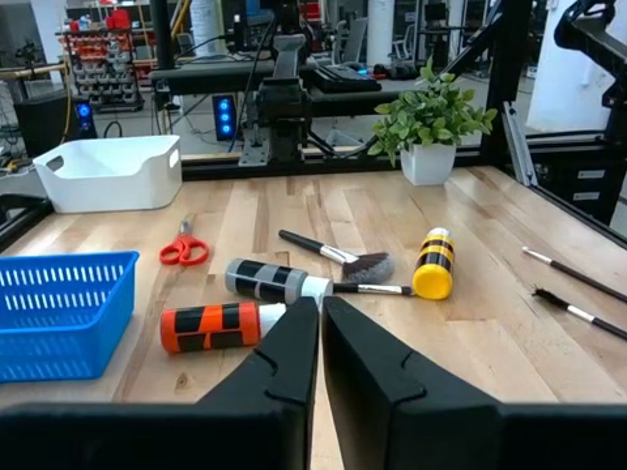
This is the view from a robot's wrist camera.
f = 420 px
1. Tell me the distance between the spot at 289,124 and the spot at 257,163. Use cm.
Just about 8.6 centimetres.
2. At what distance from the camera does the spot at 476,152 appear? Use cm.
It's 75.9 centimetres away.
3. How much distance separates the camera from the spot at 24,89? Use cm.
410.4 centimetres from the camera.
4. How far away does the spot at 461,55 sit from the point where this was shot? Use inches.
That's 27.5 inches.
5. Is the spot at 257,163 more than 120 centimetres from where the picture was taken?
No.
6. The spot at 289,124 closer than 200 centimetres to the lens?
Yes.
